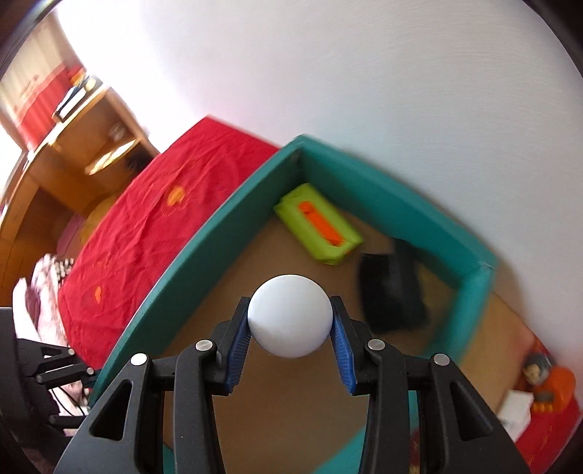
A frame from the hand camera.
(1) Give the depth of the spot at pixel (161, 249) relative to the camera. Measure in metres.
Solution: 0.203 metres
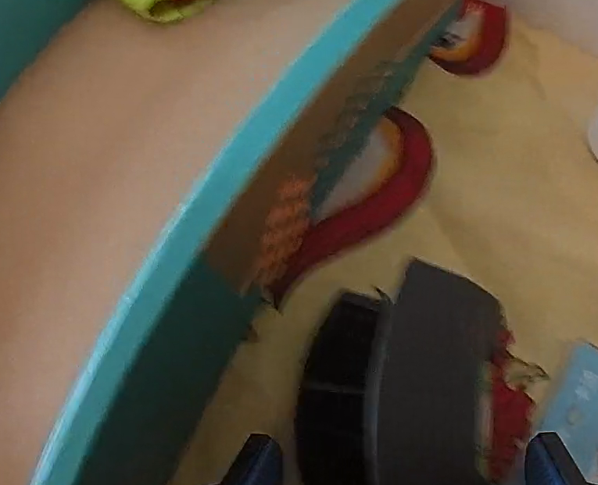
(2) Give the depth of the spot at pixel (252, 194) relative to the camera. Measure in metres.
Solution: 0.099 metres
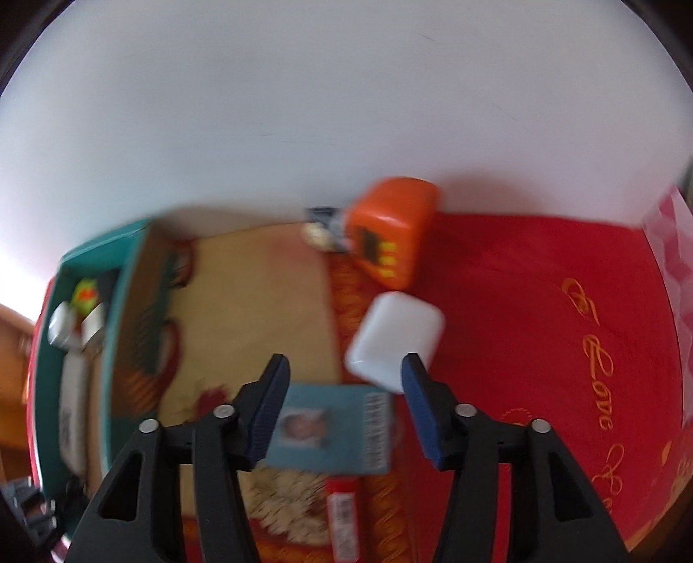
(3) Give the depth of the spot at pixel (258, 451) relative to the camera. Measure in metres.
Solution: 0.065 metres
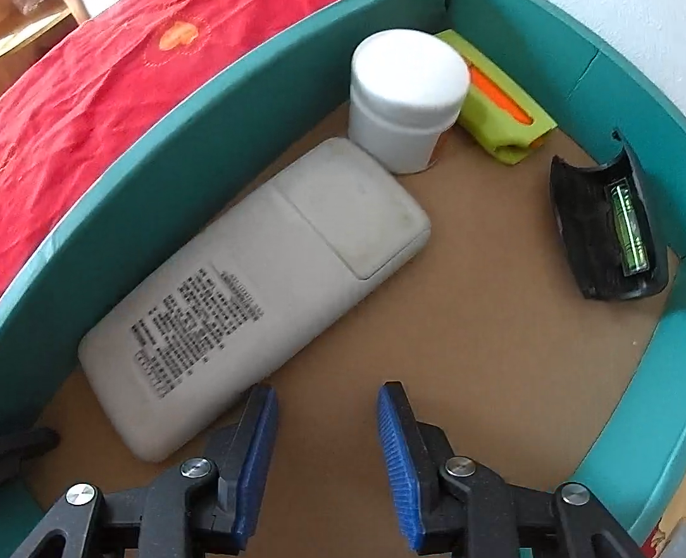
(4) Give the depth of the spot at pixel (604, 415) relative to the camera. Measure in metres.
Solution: 0.120 metres
